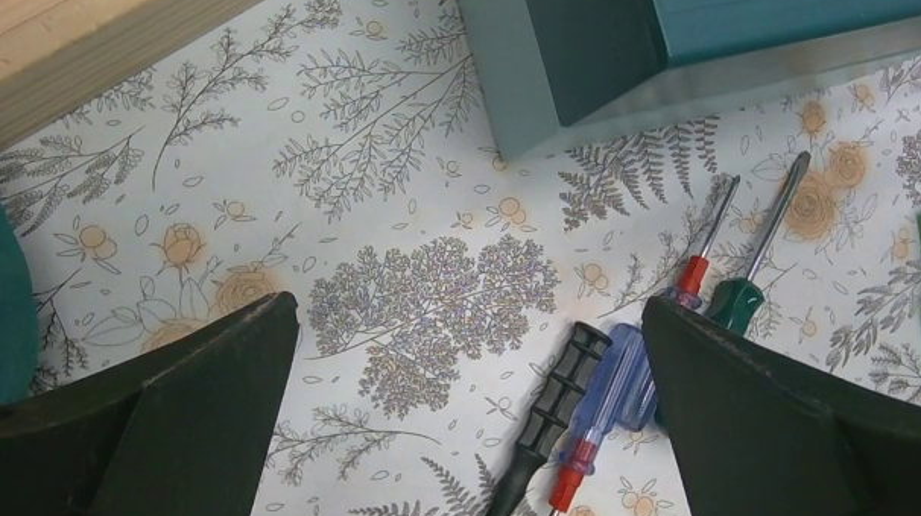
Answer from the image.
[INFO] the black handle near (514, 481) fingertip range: 18.6 centimeters
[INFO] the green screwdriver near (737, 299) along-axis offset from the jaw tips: 10.4 centimeters
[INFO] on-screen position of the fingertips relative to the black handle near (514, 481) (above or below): Above
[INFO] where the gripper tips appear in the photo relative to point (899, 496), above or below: Above
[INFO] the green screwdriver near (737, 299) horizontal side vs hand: Right
